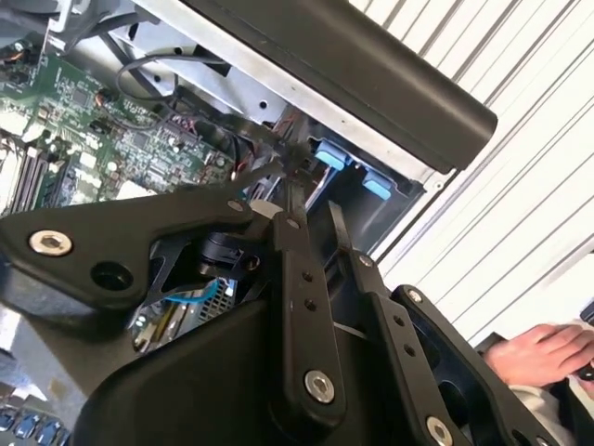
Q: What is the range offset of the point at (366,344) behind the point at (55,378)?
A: About 3.2 centimeters.
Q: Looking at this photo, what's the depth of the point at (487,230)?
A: About 38.8 centimeters.
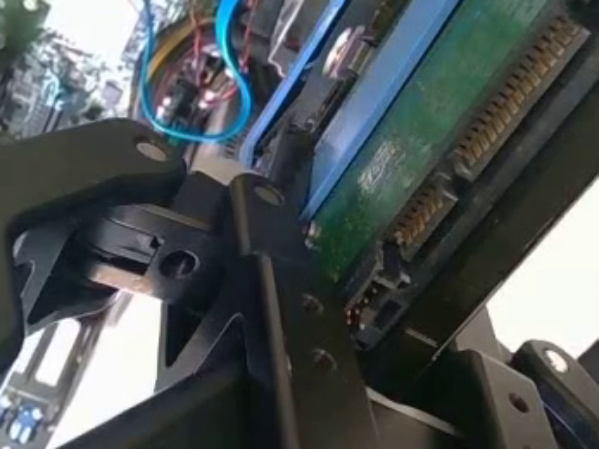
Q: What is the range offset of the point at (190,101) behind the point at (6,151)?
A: About 29.8 centimeters.
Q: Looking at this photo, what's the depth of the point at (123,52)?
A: About 40.1 centimeters.
